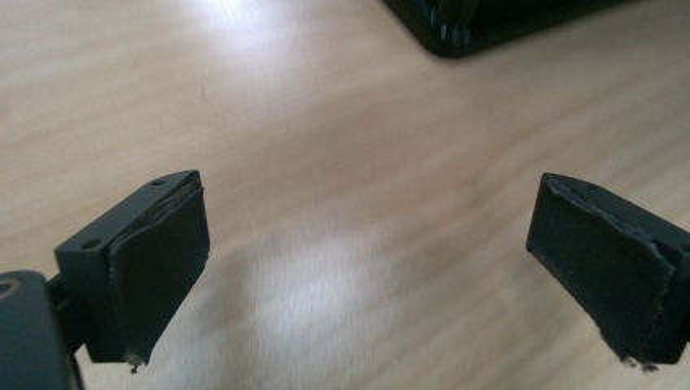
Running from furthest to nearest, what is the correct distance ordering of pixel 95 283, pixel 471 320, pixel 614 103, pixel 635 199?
pixel 614 103, pixel 635 199, pixel 471 320, pixel 95 283

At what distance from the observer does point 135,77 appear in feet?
0.499

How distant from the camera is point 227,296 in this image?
11.0 centimetres

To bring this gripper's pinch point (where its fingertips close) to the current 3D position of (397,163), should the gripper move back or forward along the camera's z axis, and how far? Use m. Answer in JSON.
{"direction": "forward", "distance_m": 0.021}

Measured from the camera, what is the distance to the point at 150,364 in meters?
0.100

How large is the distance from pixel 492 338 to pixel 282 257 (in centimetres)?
6.9

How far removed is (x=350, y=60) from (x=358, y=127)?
38 mm

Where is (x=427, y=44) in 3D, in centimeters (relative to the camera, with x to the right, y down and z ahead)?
(3.9, -6.9, 16.1)

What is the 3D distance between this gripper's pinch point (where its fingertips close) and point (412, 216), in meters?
0.017

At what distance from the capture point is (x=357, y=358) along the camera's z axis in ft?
0.334

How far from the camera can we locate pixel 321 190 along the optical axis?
0.128 meters

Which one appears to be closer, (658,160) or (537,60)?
(658,160)

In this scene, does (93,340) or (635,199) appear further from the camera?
(635,199)

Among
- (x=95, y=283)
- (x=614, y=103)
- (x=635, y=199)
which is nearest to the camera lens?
(x=95, y=283)

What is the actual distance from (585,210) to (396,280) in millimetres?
57

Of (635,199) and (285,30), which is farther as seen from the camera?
(285,30)

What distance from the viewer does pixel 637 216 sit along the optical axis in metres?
0.068

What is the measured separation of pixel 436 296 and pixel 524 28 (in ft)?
0.441

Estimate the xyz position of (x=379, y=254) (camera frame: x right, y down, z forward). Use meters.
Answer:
(0.012, 0.020, 0.117)

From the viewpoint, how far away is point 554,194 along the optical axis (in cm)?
8.4

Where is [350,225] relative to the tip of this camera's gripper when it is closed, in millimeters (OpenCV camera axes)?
(-8, 4, 9)

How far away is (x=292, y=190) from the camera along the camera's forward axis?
128mm

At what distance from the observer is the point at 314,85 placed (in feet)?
0.499

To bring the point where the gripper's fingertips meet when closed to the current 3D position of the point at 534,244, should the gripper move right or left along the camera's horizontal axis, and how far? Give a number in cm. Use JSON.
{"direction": "right", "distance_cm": 3.8}

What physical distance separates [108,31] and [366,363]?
0.184 meters

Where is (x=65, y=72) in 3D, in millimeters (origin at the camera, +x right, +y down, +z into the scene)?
(-121, -53, 152)

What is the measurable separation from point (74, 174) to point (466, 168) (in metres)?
0.146
